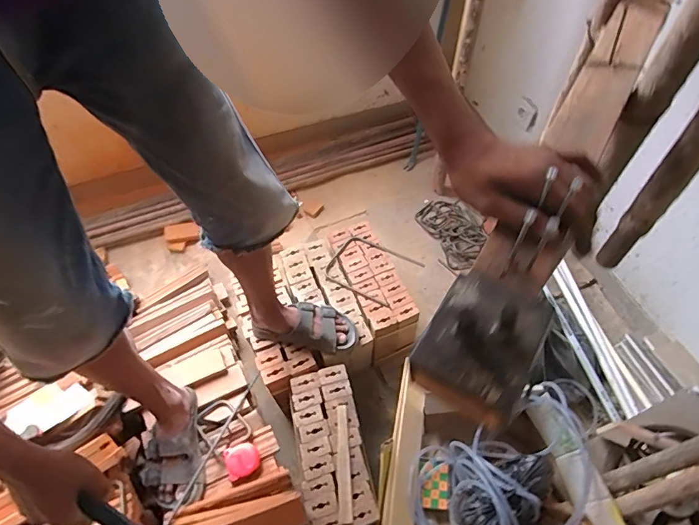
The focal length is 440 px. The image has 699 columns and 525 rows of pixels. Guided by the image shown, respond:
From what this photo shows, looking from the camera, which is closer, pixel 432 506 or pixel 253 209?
pixel 253 209

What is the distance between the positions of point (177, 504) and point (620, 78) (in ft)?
3.401

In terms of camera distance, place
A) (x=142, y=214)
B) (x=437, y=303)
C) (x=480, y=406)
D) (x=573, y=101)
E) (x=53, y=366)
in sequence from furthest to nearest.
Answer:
(x=142, y=214) > (x=437, y=303) > (x=53, y=366) > (x=573, y=101) > (x=480, y=406)

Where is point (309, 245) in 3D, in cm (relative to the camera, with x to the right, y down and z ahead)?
(-10.4, -4.4, 126.4)

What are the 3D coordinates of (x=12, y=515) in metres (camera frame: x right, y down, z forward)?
(-0.580, 0.443, 0.823)

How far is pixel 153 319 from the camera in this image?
1211mm

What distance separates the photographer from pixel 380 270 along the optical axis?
1206mm

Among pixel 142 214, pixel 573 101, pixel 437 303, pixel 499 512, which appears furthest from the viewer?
pixel 142 214

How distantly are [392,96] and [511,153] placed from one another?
1478 millimetres

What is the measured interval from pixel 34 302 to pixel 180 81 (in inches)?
12.67

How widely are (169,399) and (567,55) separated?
1352mm

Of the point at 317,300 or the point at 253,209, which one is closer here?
the point at 253,209

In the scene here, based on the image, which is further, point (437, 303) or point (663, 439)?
point (437, 303)

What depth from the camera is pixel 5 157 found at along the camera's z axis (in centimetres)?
52.6

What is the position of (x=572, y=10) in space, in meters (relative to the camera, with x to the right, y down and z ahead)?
(0.613, -0.689, 1.185)

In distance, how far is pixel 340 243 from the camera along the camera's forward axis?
125.9 centimetres

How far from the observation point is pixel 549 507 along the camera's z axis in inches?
38.04

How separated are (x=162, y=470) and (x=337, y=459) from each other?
14.27 inches

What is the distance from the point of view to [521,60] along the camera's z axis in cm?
141.2

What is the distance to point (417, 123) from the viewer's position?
172.3 cm

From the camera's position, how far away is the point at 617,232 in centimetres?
59.3

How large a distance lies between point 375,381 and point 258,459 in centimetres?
40.7

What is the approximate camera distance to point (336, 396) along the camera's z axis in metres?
1.023
